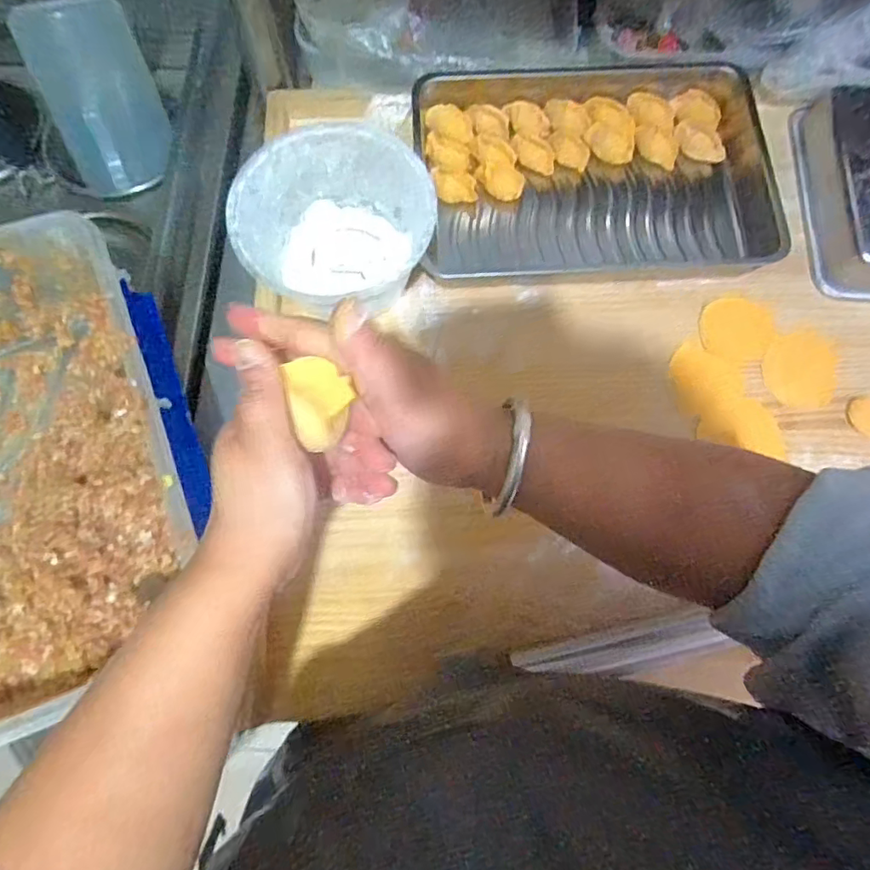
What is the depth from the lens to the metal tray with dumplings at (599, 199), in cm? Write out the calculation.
Edge pixels: (420, 156), (766, 144)
Actual size across the view ≈ 34.4 cm
Apparent size = √((766 - 420)² + (156 - 144)²) = 346 px
Focal length ≈ 550 px
Depth = focal length × actual size / apparent size = 550 × 34.4 / 346 = 54.7 cm
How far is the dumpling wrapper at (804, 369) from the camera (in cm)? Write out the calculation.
Edge pixels: (801, 329), (801, 410)
Actual size across the view ≈ 7.2 cm
Apparent size = 410 - 329 = 81 px
Depth = focal length × actual size / apparent size = 550 × 7.2 / 81 = 48.9 cm
